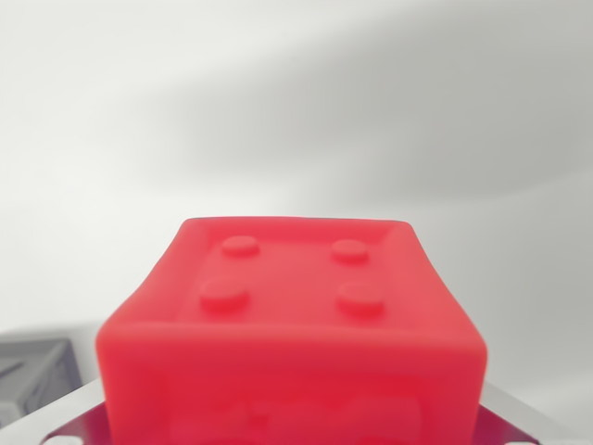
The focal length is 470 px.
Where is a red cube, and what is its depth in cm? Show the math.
Position in the image: (272, 331)
Edges: (100, 330), (475, 330)
Size in pixels = 475 − 100 = 375 px
Real size ≈ 5.4 cm
Depth = focal length × real size / size in pixels = 470 × 5.4 / 375 = 6.8 cm
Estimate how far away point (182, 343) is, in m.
0.066
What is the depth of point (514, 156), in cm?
22.2
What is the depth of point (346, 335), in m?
0.067
